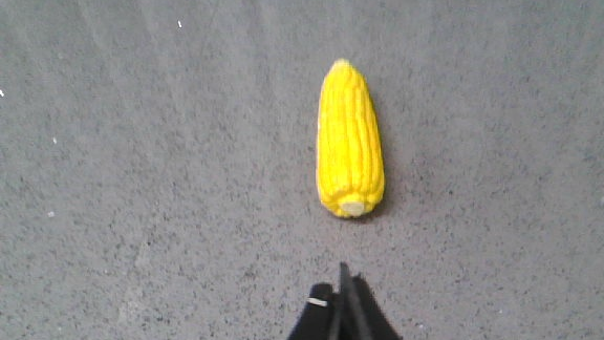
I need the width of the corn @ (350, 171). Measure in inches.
The corn @ (350, 171): about 1.9 inches.

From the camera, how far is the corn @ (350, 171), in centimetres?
That's 37.4 centimetres.

